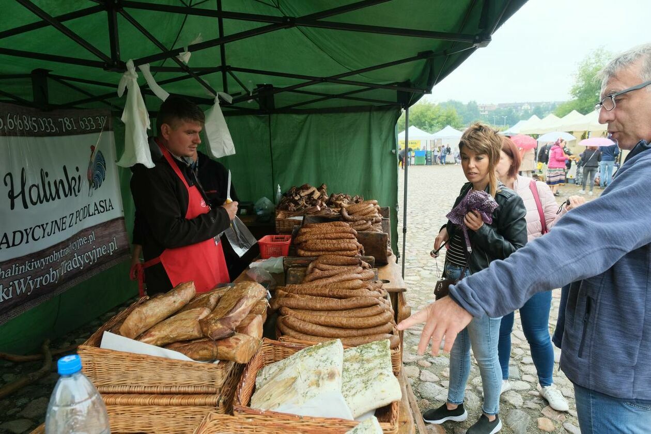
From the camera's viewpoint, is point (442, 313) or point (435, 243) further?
point (435, 243)

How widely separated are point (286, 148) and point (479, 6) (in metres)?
5.32

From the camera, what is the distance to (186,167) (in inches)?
132

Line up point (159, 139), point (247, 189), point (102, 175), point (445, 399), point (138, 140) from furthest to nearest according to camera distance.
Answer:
point (247, 189)
point (102, 175)
point (445, 399)
point (159, 139)
point (138, 140)

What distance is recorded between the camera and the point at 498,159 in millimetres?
2967

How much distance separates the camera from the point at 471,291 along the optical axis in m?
1.30

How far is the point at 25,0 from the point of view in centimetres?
207

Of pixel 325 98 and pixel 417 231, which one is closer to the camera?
pixel 325 98

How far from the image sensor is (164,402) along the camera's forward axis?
64.1 inches

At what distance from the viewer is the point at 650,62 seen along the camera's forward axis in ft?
4.96

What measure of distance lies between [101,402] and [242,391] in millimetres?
571

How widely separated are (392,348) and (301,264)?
4.24ft

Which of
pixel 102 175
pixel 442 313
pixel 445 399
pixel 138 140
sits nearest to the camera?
pixel 442 313

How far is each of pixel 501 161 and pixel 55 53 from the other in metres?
4.76

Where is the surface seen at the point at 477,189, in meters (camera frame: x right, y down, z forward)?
(1.29, -0.23, 3.09)

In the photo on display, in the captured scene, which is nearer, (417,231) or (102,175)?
(102,175)

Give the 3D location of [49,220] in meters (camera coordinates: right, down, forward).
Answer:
(-3.52, 0.04, 4.64)

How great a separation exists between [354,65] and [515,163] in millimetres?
3029

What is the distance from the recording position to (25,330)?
4.81 m

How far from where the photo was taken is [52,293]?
15.8 feet

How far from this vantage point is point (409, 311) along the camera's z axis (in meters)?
2.97

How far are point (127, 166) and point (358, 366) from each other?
2.21 meters

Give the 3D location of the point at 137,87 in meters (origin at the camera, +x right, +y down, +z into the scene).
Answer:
(-1.46, -1.01, 2.82)
